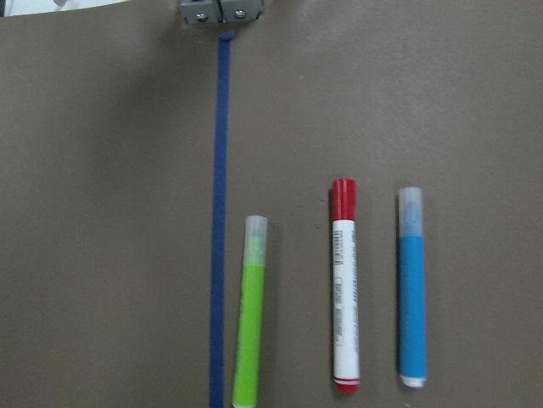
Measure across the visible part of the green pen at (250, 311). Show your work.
Actual span ≈ 1.5 cm
Edges: (240, 311), (261, 312)
Span in pixels = √((261 − 240)² + (312 − 311)²) = 21 px
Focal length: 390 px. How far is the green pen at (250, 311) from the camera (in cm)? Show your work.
Depth = focal length × actual span / span in pixels = 390 × 1.5 / 21 = 27.9 cm
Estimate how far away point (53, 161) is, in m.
0.325
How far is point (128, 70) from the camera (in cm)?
33.6
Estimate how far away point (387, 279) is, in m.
0.282
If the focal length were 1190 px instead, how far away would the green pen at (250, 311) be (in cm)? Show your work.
Depth = focal length × actual span / span in pixels = 1190 × 1.5 / 21 = 85.0 cm
